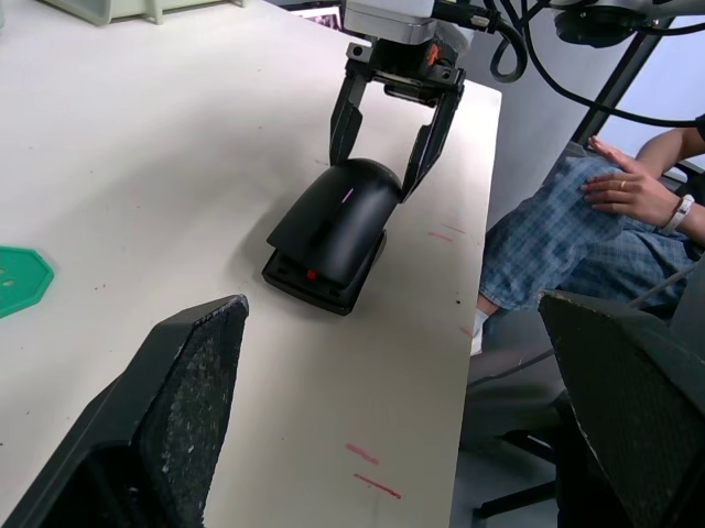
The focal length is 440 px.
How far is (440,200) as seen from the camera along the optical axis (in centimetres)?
38.8

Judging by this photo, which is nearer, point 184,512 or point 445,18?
point 184,512

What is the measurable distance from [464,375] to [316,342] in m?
0.085

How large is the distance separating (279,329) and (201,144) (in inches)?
7.78

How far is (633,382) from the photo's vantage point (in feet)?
0.230

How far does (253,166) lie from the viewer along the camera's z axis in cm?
34.7

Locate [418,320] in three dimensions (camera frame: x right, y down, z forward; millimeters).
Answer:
(39, 31, 268)

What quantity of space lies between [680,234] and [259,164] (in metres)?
0.891

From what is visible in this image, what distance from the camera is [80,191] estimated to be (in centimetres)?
27.4

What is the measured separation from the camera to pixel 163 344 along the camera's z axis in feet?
0.229

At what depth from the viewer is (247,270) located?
263 millimetres

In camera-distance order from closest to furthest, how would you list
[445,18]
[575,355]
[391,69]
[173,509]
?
[173,509], [575,355], [445,18], [391,69]

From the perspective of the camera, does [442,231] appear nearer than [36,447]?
No

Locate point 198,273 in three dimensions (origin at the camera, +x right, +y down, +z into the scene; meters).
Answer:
(-0.090, 0.001, 0.250)

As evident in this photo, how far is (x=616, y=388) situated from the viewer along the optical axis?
75 millimetres

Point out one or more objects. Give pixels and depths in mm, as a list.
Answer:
- seated person (595,210): 818 mm

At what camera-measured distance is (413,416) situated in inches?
8.55

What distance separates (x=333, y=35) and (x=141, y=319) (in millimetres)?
656
